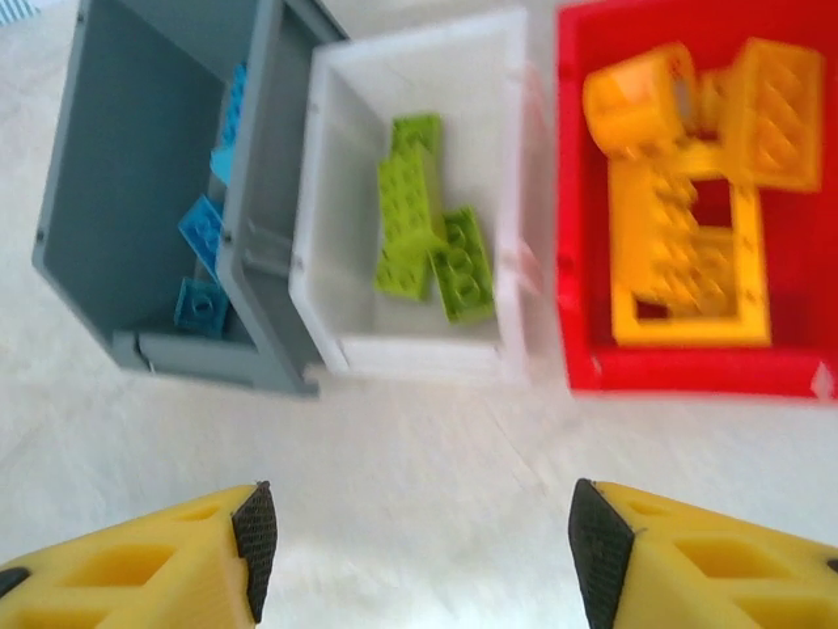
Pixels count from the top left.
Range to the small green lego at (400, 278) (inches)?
About 12.2 inches from the camera.
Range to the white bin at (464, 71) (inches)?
About 11.1 inches from the camera.
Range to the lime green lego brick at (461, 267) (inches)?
About 11.8 inches from the camera.
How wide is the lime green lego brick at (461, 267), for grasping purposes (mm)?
Close to 32 millimetres.
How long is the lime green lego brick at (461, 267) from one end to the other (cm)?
Estimated 6.8 centimetres.
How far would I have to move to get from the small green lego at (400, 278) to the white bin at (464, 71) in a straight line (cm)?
About 12.1 centimetres.
